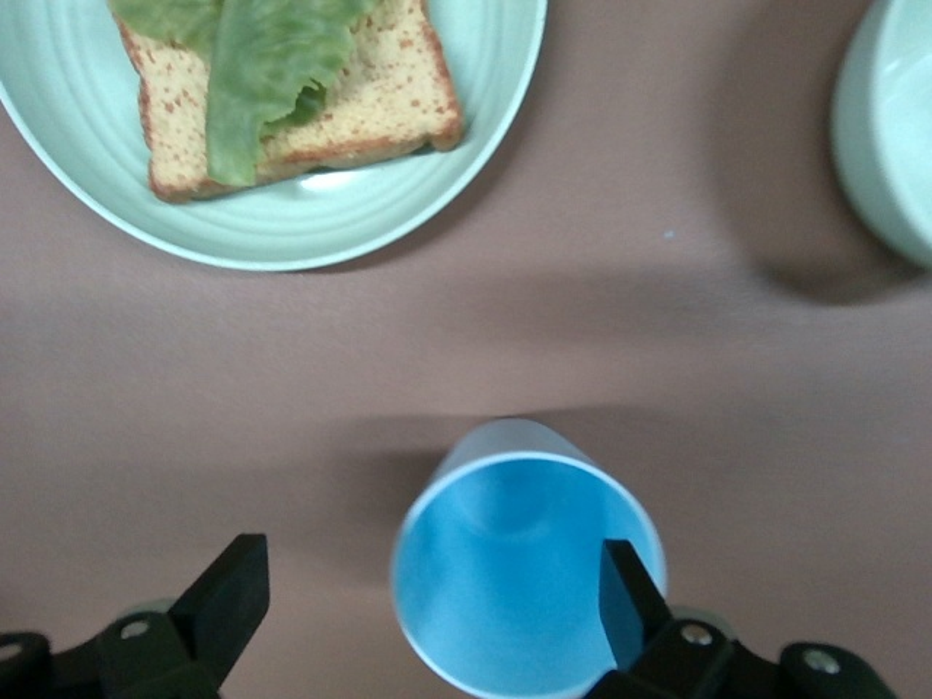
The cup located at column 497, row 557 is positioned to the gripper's right.
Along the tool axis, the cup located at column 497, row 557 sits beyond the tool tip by sixty-five millimetres.
